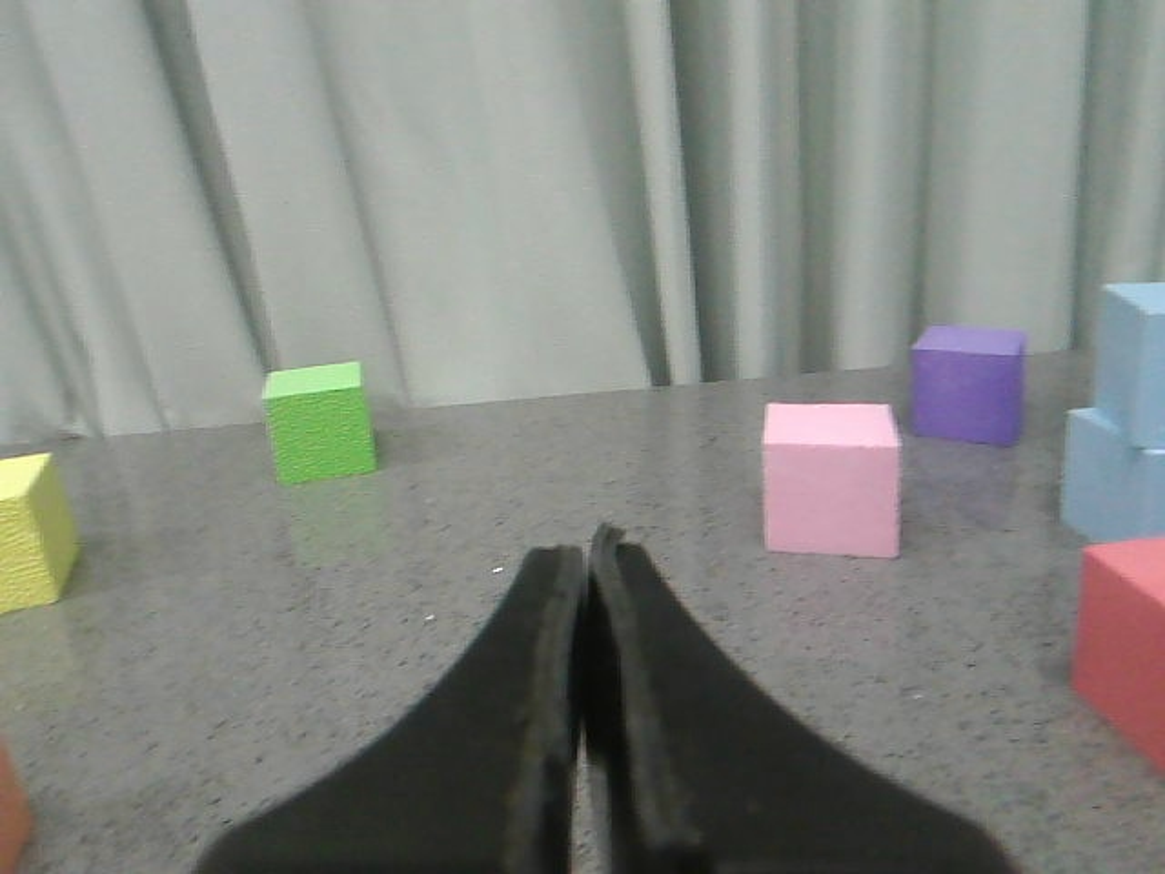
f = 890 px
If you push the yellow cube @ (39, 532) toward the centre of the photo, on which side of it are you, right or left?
left
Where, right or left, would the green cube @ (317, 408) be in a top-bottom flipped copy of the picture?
left
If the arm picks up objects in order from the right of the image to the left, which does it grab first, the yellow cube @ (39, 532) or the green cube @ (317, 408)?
the green cube
